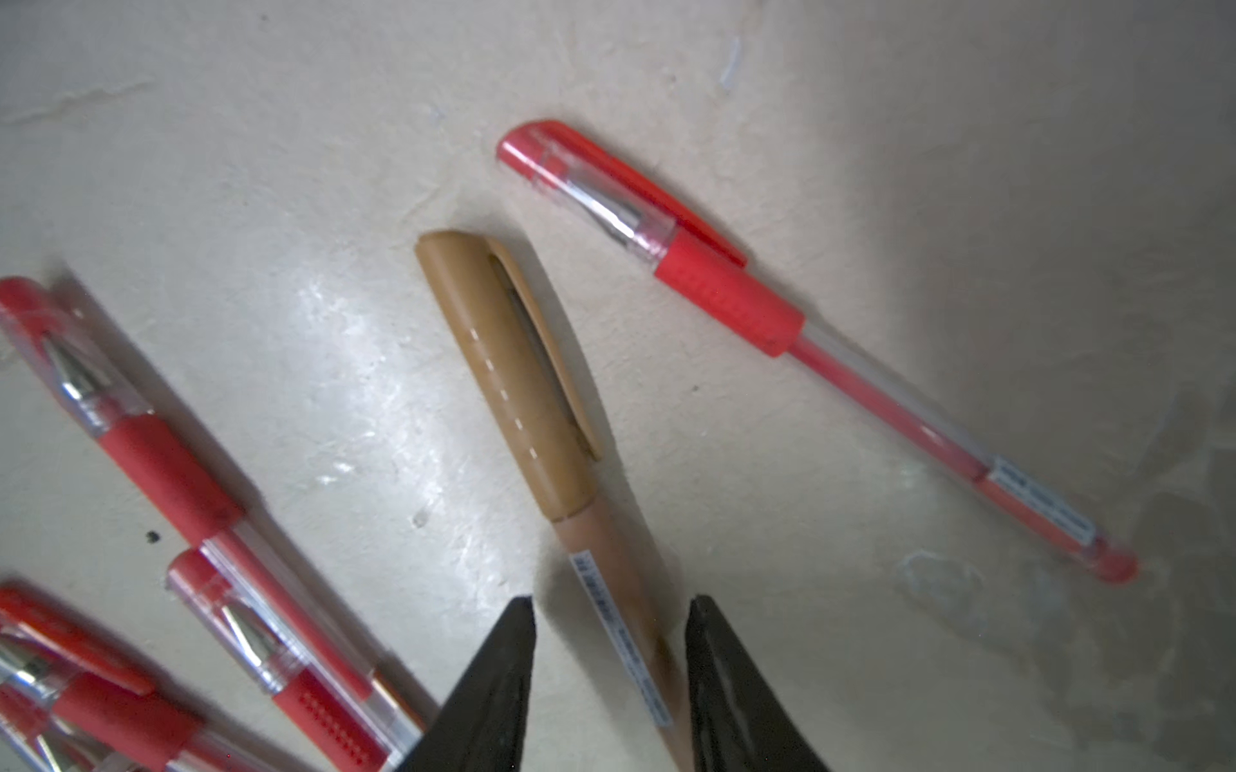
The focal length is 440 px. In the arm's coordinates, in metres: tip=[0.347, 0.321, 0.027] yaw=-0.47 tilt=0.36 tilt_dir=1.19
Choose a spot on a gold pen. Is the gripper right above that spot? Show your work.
Gold pen: at (474, 275)
Where the gripper would land: (606, 629)
Gap right in the image ≈ -0.025 m
Gap up in the image ≈ 0.070 m
Image right, in the arm's axes = (cos(yaw), sin(yaw)) = (cos(-0.47), sin(-0.47)) = (0.892, -0.453)
Image up, in the arm's axes = (-sin(yaw), cos(yaw)) = (0.453, 0.892)
Move = gap right * image right + gap up * image up = -0.025 * (0.892, -0.453) + 0.070 * (0.453, 0.892) = (0.009, 0.074) m
Goal = tip + move = (0.347, 0.321) + (0.009, 0.074) = (0.356, 0.395) m
Distance to move = sqrt(0.009^2 + 0.074^2) = 0.075 m
Lined up (within 0.02 m)? 0.075 >= 0.02, so no
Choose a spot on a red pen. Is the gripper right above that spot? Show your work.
Red pen: at (259, 567)
Where the gripper would land: (606, 629)
Gap right in the image ≈ -0.083 m
Gap up in the image ≈ 0.008 m
Image right, in the arm's axes = (cos(yaw), sin(yaw)) = (cos(-0.47), sin(-0.47)) = (0.892, -0.453)
Image up, in the arm's axes = (-sin(yaw), cos(yaw)) = (0.453, 0.892)
Move = gap right * image right + gap up * image up = -0.083 * (0.892, -0.453) + 0.008 * (0.453, 0.892) = (-0.070, 0.045) m
Goal = tip + move = (0.347, 0.321) + (-0.070, 0.045) = (0.277, 0.366) m
Distance to move = sqrt((-0.070)^2 + 0.045^2) = 0.083 m
Lined up (within 0.02 m)? 0.083 >= 0.02, so no
